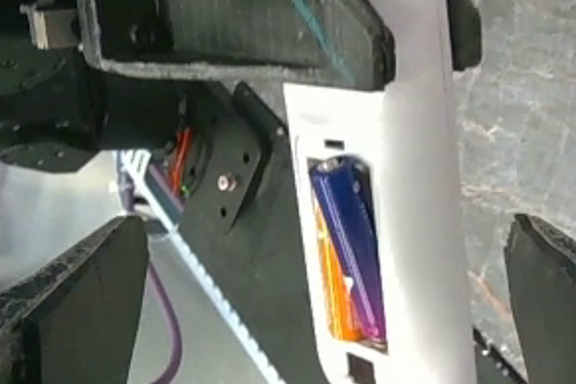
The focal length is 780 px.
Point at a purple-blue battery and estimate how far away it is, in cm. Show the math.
Pixel: (341, 185)
Opposite edges: (333, 157), (379, 341)
Size in the image = √((379 − 333)² + (341 − 157)²) = 190 px
Actual size ≈ 4.4 cm
Distance from the camera = focal length × actual size / size in the image = 780 × 4.4 / 190 = 18.1 cm
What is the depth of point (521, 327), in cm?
13.8
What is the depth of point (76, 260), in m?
0.12
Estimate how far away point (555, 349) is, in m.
0.12
